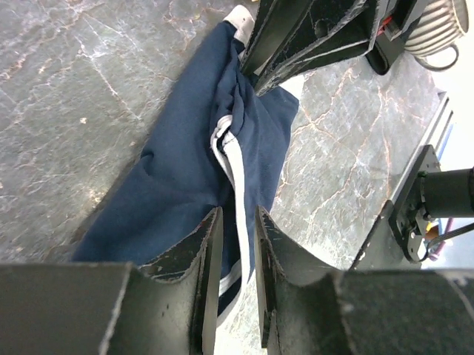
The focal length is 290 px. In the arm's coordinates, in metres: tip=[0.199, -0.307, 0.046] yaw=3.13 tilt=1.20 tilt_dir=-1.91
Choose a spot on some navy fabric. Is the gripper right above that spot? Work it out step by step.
Navy fabric: pixel (176, 183)
Spot straight below the gripper: (200, 218)
Gap right in the image ≈ -0.022 m
Gap up in the image ≈ 0.018 m
Image right, in the arm's axes = (cos(yaw), sin(yaw)) = (cos(3.13), sin(3.13)) = (-1.000, 0.012)
Image up, in the arm's axes = (-sin(yaw), cos(yaw)) = (-0.012, -1.000)
Move = gap right · image right + gap up · image up = -0.022 · (-1.000, 0.012) + 0.018 · (-0.012, -1.000) = (0.022, -0.018) m
Goal = tip + move = (0.199, -0.307) + (0.022, -0.018) = (0.221, -0.325) m
Distance to move = √(0.022² + (-0.018)²) = 0.028 m
Lined up (within 0.02 m)? 0.028 ≥ 0.02, so no
